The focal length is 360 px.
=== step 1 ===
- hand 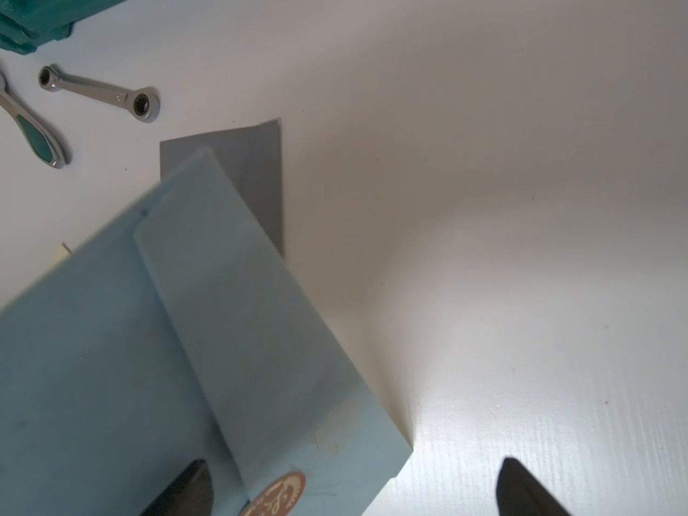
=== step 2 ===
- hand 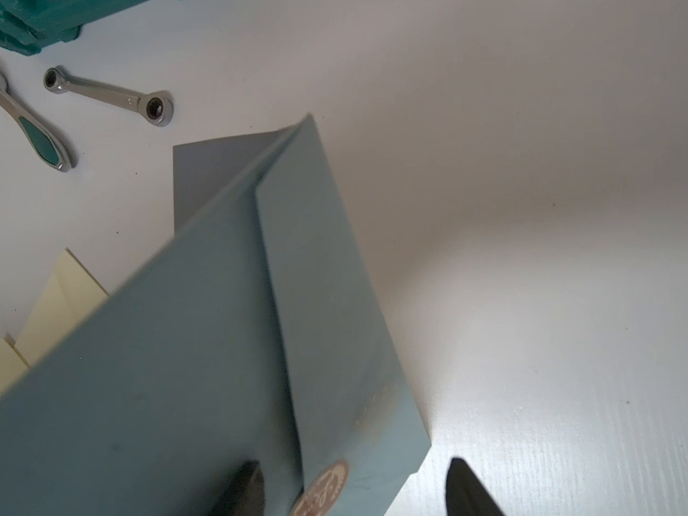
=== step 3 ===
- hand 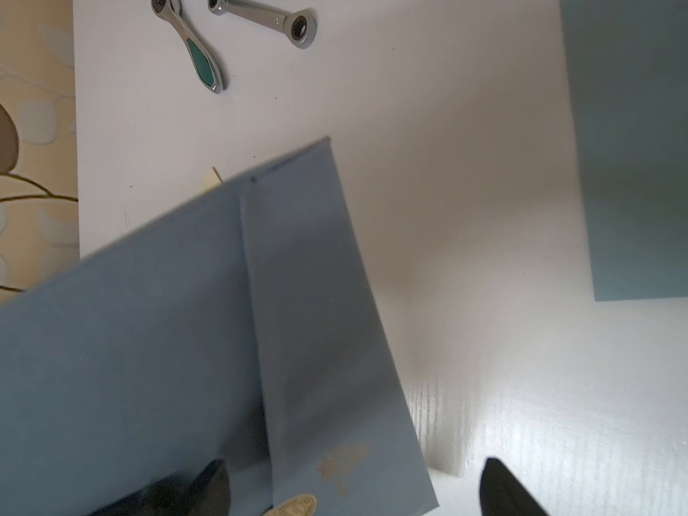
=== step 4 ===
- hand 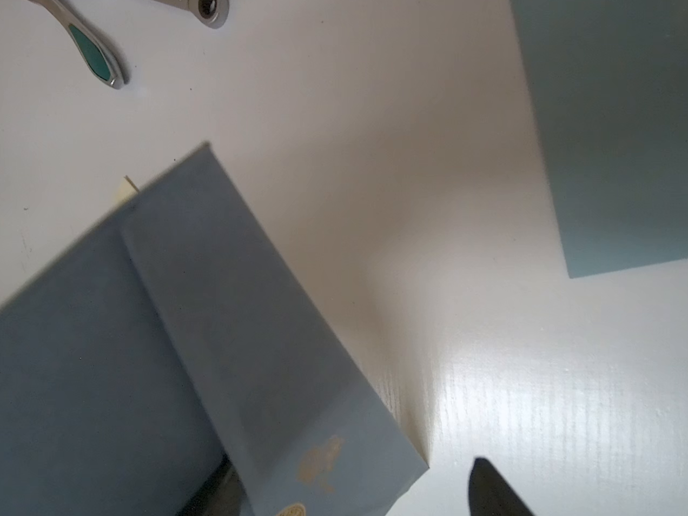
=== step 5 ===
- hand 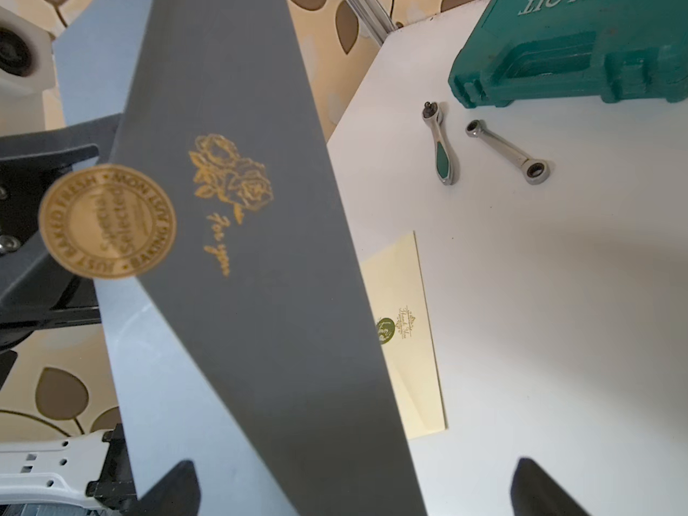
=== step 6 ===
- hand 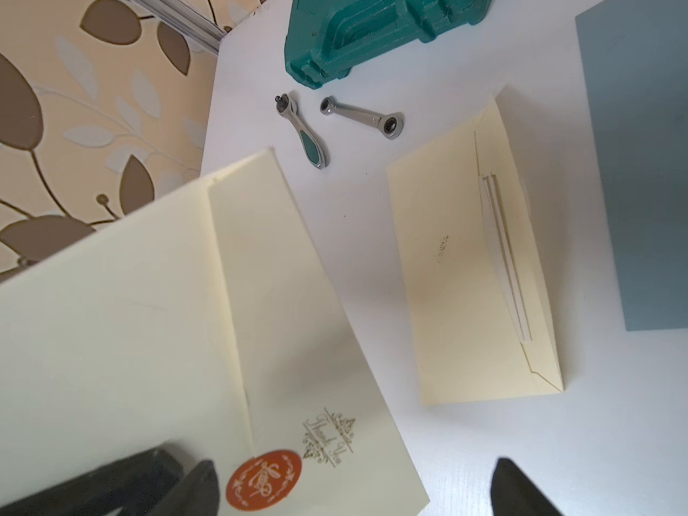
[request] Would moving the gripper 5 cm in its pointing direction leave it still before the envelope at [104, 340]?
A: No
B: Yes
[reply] A: No
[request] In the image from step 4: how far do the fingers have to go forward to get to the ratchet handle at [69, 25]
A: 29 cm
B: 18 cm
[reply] A: 29 cm
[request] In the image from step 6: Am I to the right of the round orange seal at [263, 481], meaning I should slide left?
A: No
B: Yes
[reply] B: Yes
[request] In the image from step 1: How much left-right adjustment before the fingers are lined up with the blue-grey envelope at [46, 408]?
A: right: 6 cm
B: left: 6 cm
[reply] B: left: 6 cm
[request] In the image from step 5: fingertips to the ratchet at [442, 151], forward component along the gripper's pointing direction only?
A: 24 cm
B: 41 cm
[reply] B: 41 cm
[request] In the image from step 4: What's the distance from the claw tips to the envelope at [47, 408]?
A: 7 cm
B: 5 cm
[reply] A: 7 cm
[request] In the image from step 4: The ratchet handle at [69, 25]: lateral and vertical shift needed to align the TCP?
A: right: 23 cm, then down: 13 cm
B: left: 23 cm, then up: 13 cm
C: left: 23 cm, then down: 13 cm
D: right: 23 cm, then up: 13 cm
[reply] B: left: 23 cm, then up: 13 cm
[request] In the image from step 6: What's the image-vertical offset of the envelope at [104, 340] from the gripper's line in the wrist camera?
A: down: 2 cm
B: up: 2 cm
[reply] B: up: 2 cm
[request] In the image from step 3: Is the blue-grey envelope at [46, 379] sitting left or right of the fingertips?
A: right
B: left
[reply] B: left
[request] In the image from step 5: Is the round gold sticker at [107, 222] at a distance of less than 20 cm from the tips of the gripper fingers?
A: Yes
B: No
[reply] A: Yes
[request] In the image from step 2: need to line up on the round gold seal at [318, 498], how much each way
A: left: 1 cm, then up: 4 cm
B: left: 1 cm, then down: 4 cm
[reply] B: left: 1 cm, then down: 4 cm
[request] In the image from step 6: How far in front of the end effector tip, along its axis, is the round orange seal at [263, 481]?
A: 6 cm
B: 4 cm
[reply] B: 4 cm
